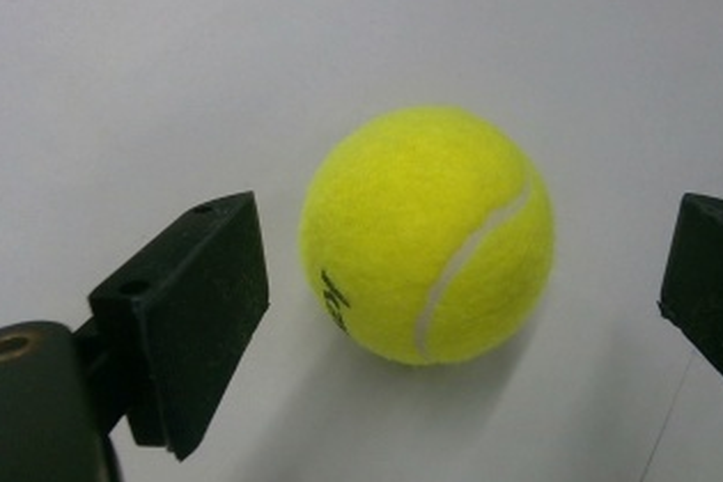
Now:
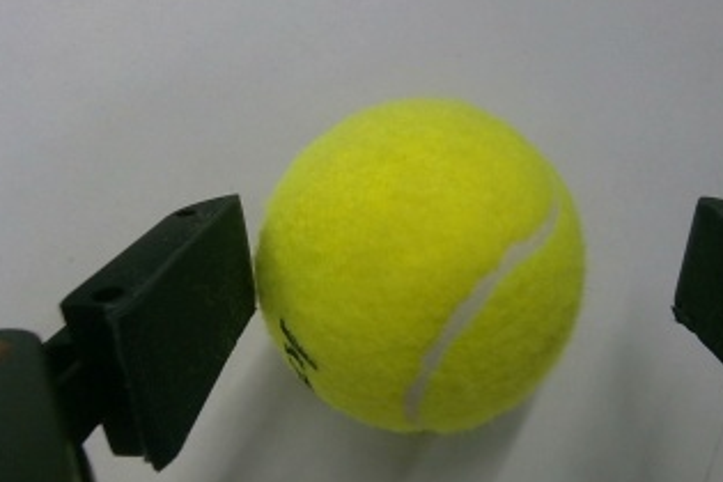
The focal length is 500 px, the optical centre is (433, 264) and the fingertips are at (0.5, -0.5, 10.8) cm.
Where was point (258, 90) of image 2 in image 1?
[289, 105]
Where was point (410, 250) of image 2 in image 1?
[419, 213]
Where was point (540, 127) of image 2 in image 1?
[529, 138]
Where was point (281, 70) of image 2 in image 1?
[309, 88]
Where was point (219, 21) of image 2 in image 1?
[255, 48]
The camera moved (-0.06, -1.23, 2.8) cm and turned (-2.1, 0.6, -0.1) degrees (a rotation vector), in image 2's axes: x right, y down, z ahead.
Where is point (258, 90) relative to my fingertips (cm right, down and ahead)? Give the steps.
In image 1: (289, 105)
Lens distortion: small
Corrected for the turn = (289, 105) rotated by (2.1, -0.6, 0.1) degrees = (282, 84)
Disparity in x = 282 − 258 = 24 px
Pixels from centre = 282 − 433 = -151 px
Depth = (focal length × move right − pixels from centre × move ahead) / disparity = (500 × (-0.06) − (-151) × 2.8) / 24 = (-30 − (-422.8)) / 24 = 392.8 / 24 = 16.4 cm
Right of the camera = (x − centre x) × depth / focal length = (258 − 433) × 16.4 / 500 = -5.7 cm
Down from the camera = (y − centre y) × depth / focal length = (90 − 264) × 16.4 / 500 = -5.7 cm
Offset = (right, down, depth) − fingertips = (-5.7, -5.7, 16.4) − (0.5, -0.5, 10.8) = (-6.2, -5.2, 5.6) cm
Between the fingers? no
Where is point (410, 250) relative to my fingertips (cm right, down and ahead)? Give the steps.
In image 1: (419, 213)
Lens distortion: small
Corrected for the turn = (419, 213) rotated by (2.1, -0.6, 0.1) degrees = (414, 194)
Disparity in y = 194 − 250 = -56 px
Pixels from centre = 194 − 264 = -70 px
Depth = (focal length × move down − pixels from centre × move ahead) / disparity = (500 × (-1.23) − (-70) × 2.8) / (-56) = (-615 − (-196)) / (-56) = -419 / (-56) = 7.5 cm
Right of the camera = (x − centre x) × depth / focal length = (410 − 433) × 7.5 / 500 = -0.3 cm
Down from the camera = (y − centre y) × depth / focal length = (250 − 264) × 7.5 / 500 = -0.2 cm
Offset = (right, down, depth) − fingertips = (-0.3, -0.2, 7.5) − (0.5, -0.5, 10.8) = (-0.8, 0.3, -3.3) cm
Between the fingers? maybe
